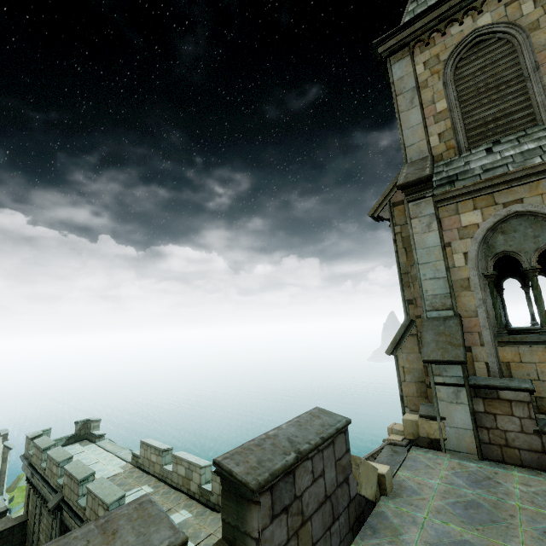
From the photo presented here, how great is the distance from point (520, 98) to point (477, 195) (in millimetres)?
3219

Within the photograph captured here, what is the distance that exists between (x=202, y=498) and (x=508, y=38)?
19547 mm

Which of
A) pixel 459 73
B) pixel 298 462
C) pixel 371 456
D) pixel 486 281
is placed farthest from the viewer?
pixel 459 73

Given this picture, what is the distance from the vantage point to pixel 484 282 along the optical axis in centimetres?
699

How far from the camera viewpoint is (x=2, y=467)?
100ft

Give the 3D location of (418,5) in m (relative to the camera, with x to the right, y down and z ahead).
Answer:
(5.44, -10.01, 10.22)

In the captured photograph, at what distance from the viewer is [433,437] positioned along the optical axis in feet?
22.2

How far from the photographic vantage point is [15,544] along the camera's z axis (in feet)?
51.6

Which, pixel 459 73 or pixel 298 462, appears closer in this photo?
pixel 298 462

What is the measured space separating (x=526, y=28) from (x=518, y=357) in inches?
353

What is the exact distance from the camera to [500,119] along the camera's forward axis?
25.6 feet

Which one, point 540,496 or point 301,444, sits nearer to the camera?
point 301,444

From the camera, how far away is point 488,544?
12.8 ft

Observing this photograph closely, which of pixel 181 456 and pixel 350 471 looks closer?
pixel 350 471

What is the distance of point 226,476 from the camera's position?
309 centimetres

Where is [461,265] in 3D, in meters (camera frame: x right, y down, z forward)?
(5.03, -0.19, 7.27)

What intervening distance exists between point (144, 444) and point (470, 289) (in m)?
17.2

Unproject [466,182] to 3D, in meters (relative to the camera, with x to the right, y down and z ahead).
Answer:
(5.10, -2.38, 7.21)

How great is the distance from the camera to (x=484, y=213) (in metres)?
7.10

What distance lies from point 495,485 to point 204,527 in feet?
32.9

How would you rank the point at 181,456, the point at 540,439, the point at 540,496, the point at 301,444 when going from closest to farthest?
the point at 301,444, the point at 540,496, the point at 540,439, the point at 181,456

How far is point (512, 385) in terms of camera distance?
6.07 metres

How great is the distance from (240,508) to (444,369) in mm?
6028
